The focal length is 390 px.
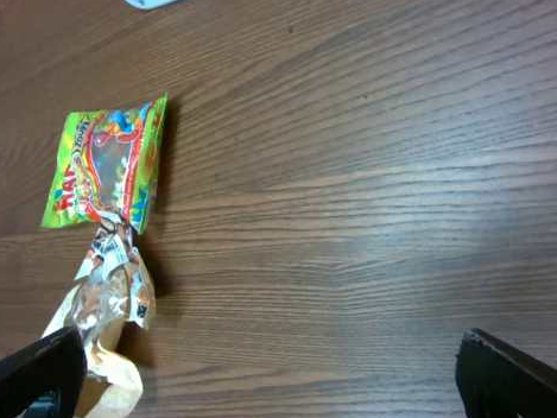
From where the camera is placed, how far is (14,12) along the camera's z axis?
53.6cm

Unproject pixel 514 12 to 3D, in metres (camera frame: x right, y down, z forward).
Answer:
(0.165, -0.137, 0.270)

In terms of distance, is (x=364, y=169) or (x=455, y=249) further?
(x=364, y=169)

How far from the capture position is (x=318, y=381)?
0.330m

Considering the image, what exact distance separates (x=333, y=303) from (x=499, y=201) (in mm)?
148

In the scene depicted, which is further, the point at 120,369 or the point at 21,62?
the point at 21,62

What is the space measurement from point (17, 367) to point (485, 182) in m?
0.289

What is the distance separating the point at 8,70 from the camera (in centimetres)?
54.1

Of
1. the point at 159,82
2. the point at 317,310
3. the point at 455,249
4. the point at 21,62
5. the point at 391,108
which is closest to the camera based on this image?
the point at 455,249

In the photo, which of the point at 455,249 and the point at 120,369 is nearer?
the point at 455,249

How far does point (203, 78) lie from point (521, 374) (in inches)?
14.74

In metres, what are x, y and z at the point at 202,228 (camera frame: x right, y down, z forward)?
(-0.076, 0.020, 0.385)

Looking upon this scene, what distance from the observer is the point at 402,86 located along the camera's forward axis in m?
0.302

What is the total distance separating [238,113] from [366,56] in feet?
0.417

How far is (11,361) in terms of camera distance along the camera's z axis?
0.072m

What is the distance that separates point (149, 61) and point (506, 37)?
1.118ft

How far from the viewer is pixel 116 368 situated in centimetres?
38.4

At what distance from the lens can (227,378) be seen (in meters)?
0.371

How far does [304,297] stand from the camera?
13.25 inches

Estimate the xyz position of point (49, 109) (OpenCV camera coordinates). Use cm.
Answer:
(-30.3, -13.1, 49.7)

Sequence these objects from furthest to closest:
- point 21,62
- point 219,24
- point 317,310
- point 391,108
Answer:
point 21,62 → point 219,24 → point 317,310 → point 391,108

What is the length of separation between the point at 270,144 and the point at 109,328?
0.247 meters

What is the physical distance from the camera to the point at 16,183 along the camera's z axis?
528 millimetres
